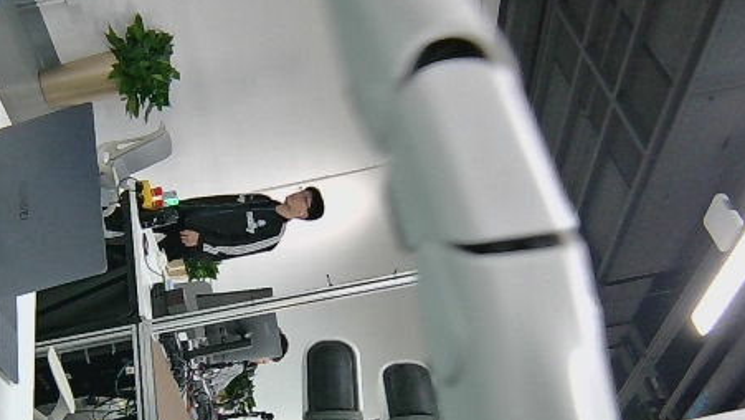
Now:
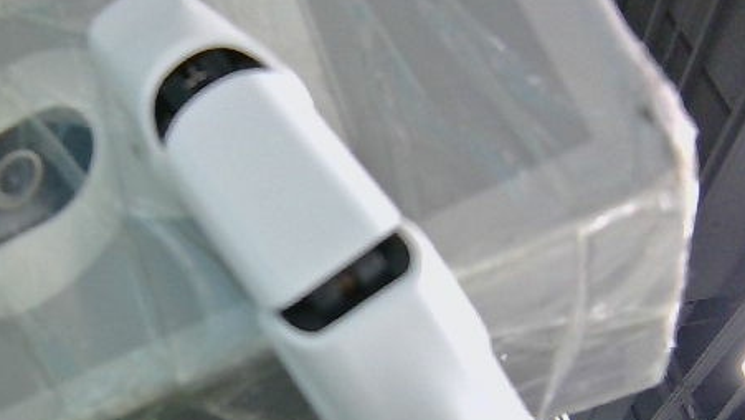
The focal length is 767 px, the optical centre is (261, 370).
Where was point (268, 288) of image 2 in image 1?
moved
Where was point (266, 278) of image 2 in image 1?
moved
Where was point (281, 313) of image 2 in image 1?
moved
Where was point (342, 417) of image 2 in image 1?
moved
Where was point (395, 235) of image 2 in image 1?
moved
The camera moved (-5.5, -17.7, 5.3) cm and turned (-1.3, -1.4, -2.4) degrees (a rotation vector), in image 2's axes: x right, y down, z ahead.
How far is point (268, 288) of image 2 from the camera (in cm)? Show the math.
In image 1: it moved, so can't triangulate
Depth by eye ≈ 12.3 cm
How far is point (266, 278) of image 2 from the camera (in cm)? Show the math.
In image 1: it moved, so can't triangulate
Depth by eye ≈ 12.3 cm
